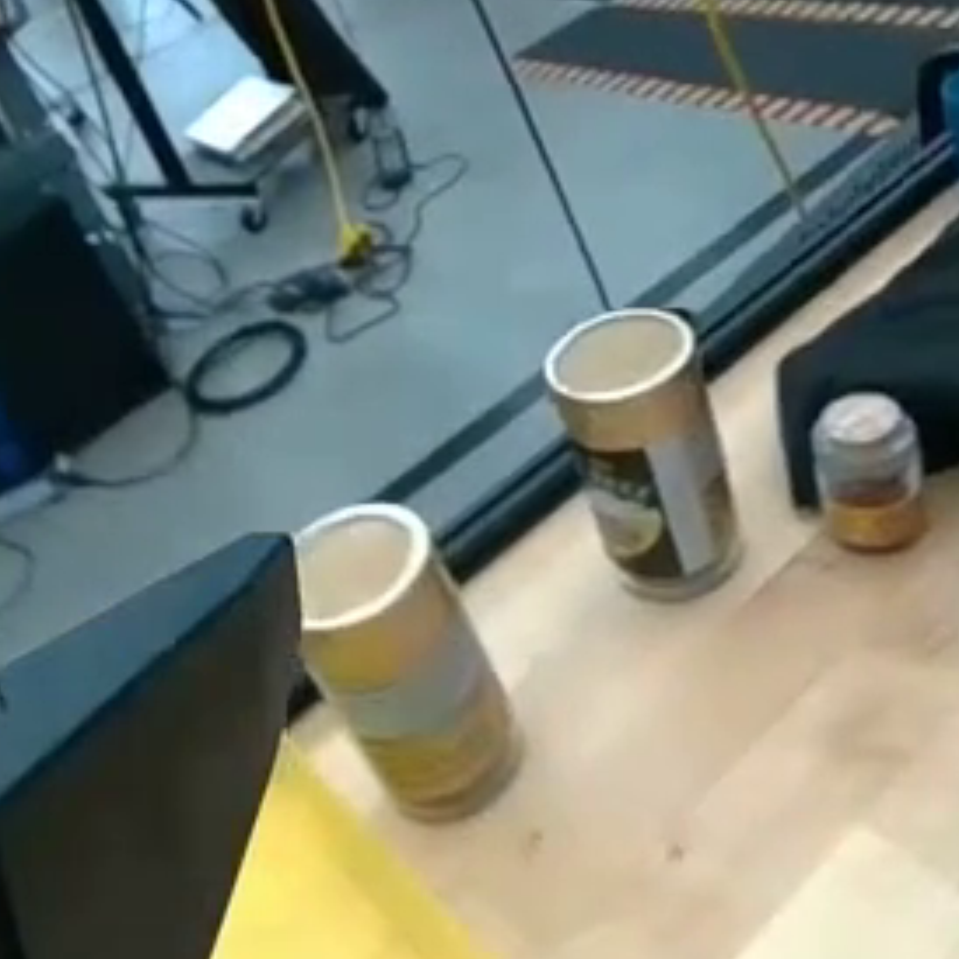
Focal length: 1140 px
<question>open gripper how much for the tan spice cylinder located at (407, 677)?
1) 3.8 inches
2) 6.5 inches
3) 2.2 inches</question>
<answer>3</answer>
<question>How long is it, the jar located at (866, 428)?
1) 7.1 inches
2) 4.3 inches
3) 2.6 inches
4) 11.9 inches</question>
<answer>3</answer>
<question>width of the jar located at (866, 428)?
1) 2.5 inches
2) 1.6 inches</question>
<answer>2</answer>
<question>Which is the more distant of the jar located at (866, 428) and the tan spice cylinder located at (407, 677)?
1) the tan spice cylinder
2) the jar</question>
<answer>2</answer>
<question>What's the span of the tan spice cylinder located at (407, 677) along its longest direction?
1) 4.9 inches
2) 2.3 inches
3) 3.4 inches</question>
<answer>1</answer>
